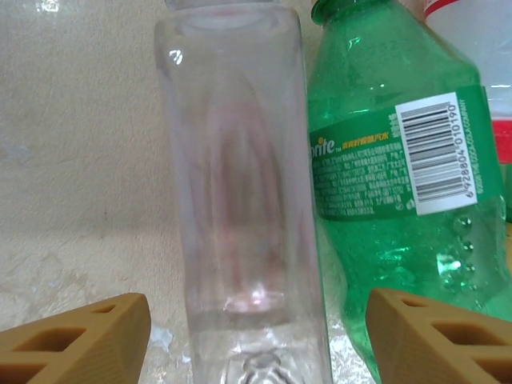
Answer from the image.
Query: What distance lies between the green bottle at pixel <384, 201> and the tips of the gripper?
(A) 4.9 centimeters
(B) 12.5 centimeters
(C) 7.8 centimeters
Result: (A)
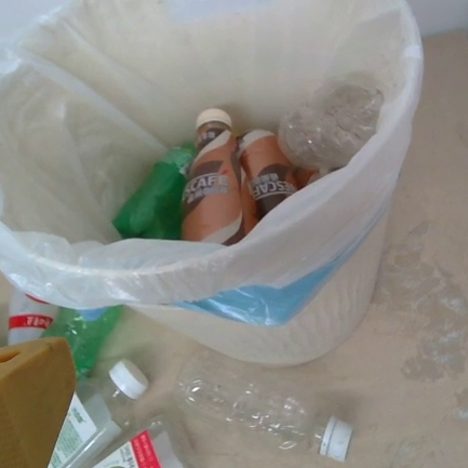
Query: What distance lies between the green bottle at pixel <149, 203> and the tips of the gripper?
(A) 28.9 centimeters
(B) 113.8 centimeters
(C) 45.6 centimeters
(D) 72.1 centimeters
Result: (A)
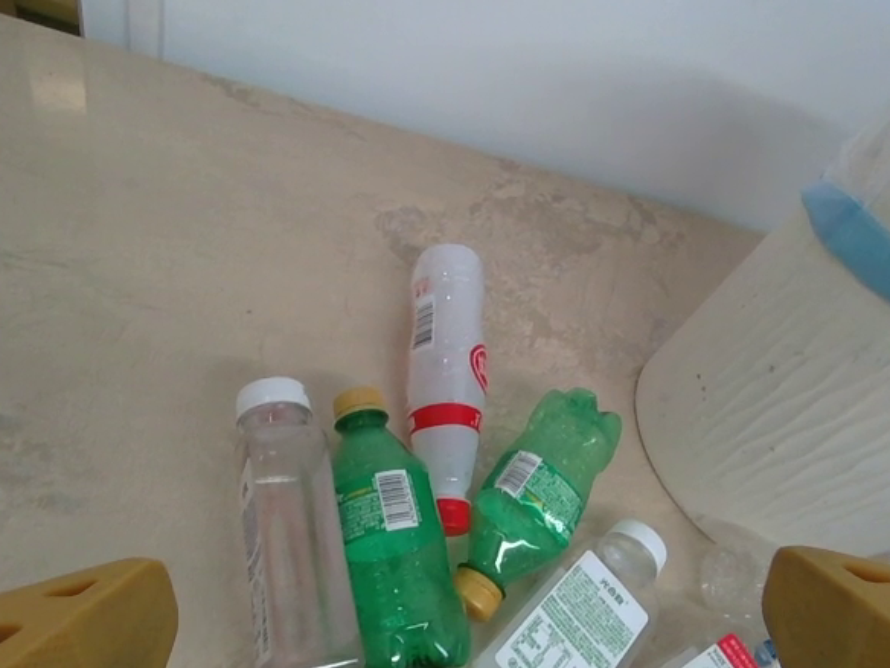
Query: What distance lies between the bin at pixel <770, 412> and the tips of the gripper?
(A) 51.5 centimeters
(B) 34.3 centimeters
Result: (B)
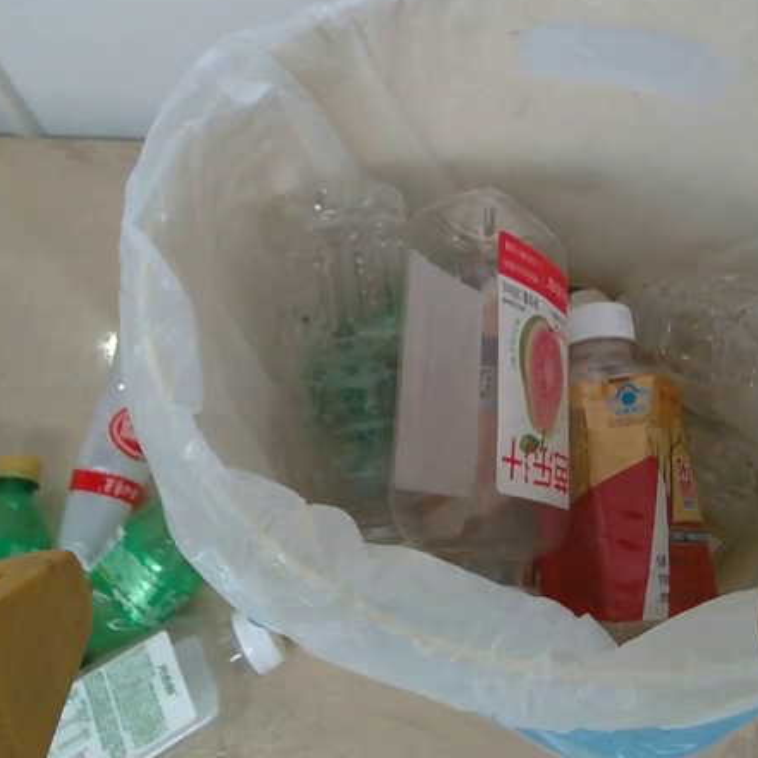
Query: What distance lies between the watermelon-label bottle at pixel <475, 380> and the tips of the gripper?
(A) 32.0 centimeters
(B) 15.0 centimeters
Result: (B)
